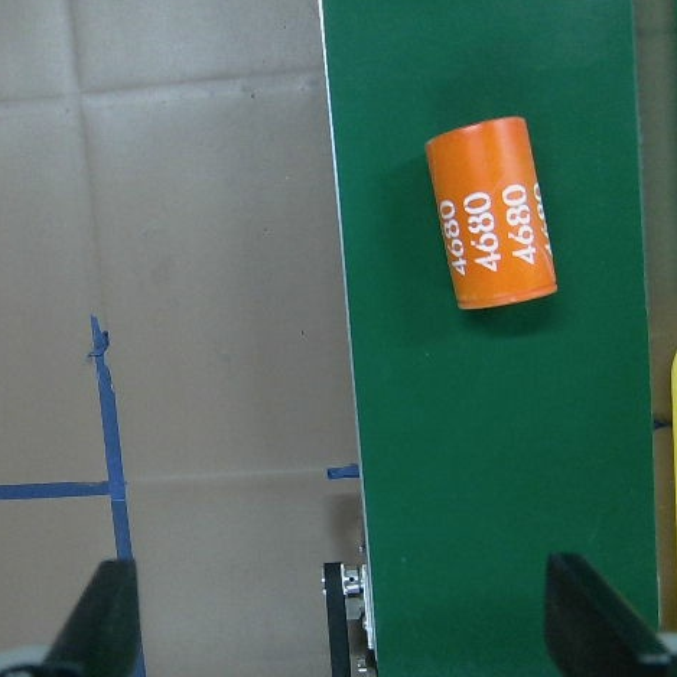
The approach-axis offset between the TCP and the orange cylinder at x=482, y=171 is 15.2 cm.
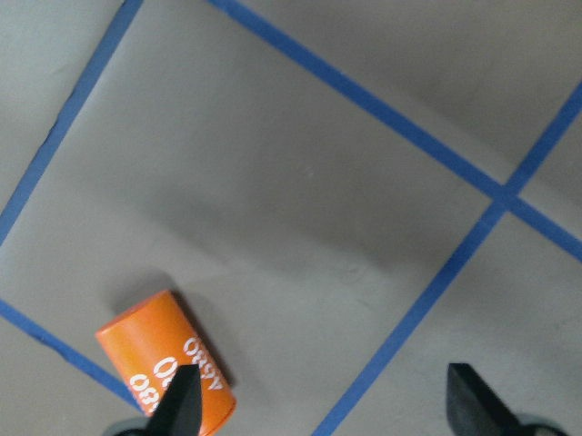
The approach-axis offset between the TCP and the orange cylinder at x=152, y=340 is 6.5 cm.
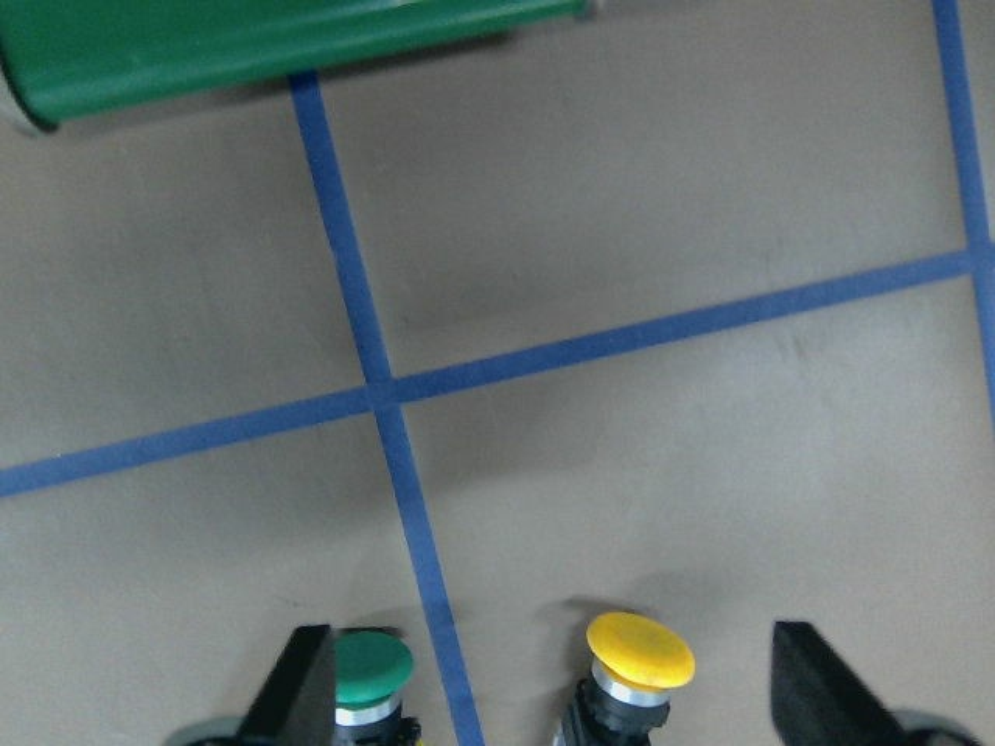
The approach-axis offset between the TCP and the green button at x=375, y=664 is 8.8 cm.
